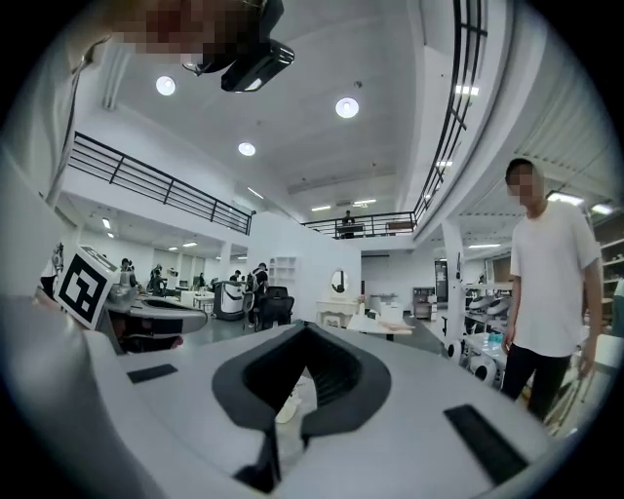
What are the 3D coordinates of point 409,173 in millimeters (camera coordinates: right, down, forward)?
(3539, -2752, 4203)

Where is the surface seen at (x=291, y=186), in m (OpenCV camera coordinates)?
(-0.847, -3.296, 6.974)

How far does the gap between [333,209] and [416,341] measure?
24.922ft

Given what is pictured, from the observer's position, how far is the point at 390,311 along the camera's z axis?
1.617 m

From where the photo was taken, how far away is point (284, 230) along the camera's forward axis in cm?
454.0

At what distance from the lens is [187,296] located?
438.5 cm

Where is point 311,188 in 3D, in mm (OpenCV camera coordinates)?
(178, -3218, 7056)

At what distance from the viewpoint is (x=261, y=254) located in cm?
469.5

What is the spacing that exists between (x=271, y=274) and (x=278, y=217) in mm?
1859

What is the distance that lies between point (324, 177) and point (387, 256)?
4475mm

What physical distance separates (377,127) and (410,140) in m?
1.232

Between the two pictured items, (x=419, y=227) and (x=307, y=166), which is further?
(x=307, y=166)

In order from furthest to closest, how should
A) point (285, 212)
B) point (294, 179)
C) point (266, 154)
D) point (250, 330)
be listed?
point (285, 212) > point (294, 179) > point (266, 154) > point (250, 330)

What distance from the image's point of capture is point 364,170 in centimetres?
563.8

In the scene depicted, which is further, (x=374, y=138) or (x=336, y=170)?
(x=336, y=170)

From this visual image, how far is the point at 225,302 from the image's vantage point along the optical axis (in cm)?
350.0

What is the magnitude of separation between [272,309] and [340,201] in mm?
7471

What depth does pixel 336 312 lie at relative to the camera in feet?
10.622

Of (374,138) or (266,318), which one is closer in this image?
(266,318)

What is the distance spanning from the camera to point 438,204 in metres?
2.126

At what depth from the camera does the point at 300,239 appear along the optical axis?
13.971ft

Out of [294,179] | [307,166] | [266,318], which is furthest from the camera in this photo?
[294,179]

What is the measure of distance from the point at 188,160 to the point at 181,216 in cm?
226.9
